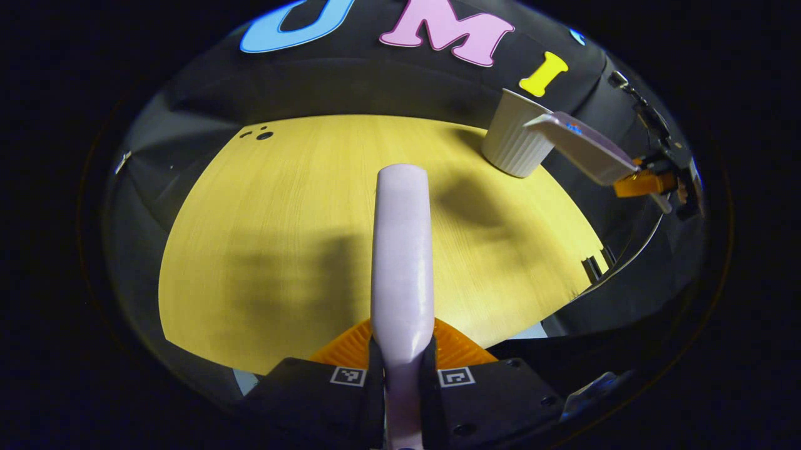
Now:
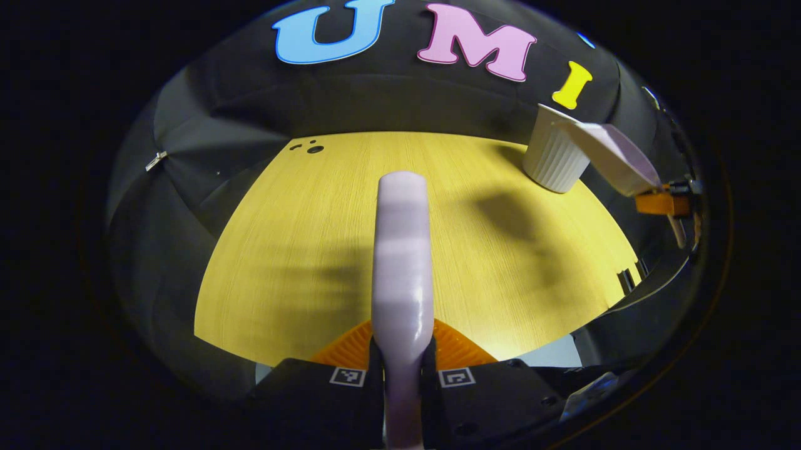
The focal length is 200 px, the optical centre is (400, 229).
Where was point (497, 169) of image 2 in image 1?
[454, 153]
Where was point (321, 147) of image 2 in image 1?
[271, 133]
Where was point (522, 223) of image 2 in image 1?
[482, 209]
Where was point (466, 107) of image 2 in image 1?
[425, 91]
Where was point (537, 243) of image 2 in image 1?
[498, 229]
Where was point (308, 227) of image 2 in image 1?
[251, 219]
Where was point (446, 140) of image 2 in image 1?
[401, 123]
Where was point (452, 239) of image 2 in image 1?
hidden
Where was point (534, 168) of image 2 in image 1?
[494, 152]
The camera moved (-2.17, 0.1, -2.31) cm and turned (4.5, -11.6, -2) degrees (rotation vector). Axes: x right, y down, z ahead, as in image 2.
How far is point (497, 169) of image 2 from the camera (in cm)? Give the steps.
In image 1: (454, 153)
Lens distortion: too large to triangulate
Depth by eye ≈ 49.3 cm
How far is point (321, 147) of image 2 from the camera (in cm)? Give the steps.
In image 1: (271, 133)
Lens distortion: too large to triangulate
Depth by eye ≈ 55.8 cm
